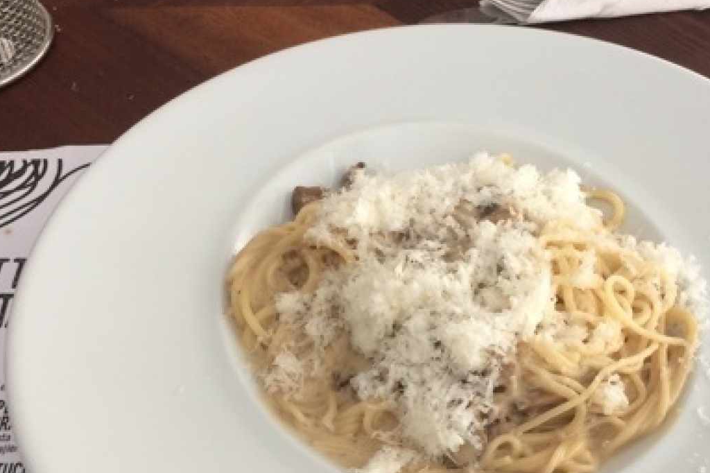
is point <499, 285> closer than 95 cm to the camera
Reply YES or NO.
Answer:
YES.
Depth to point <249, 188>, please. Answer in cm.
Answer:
Roughly 54 cm.
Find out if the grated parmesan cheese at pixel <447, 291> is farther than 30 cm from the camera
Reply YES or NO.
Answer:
YES.
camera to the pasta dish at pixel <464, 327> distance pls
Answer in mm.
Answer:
It's roughly 487 mm from the lens.
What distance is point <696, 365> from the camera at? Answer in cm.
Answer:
49 cm, roughly.
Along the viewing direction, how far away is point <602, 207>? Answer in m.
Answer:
Estimated at 0.55 m.
